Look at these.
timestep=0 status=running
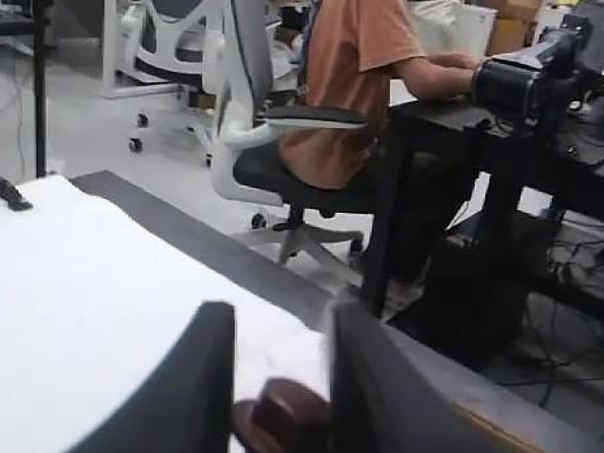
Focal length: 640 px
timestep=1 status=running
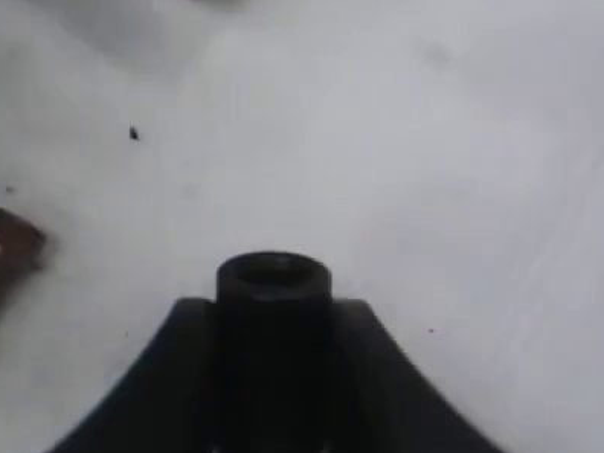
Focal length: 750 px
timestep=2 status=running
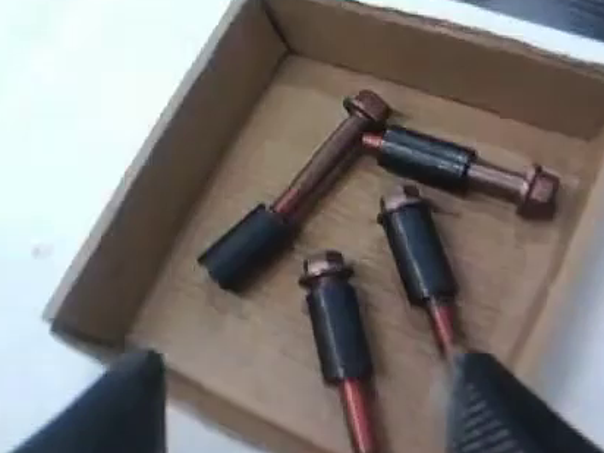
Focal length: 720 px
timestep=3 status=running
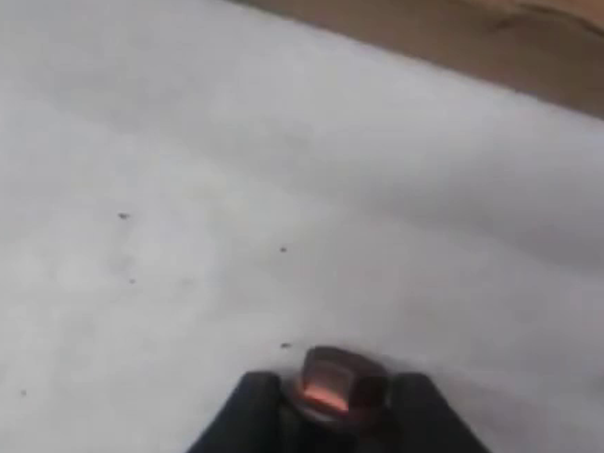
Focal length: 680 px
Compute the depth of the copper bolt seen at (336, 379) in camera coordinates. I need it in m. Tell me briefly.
The distance from the camera to the copper bolt seen at (336, 379) is 0.1 m.
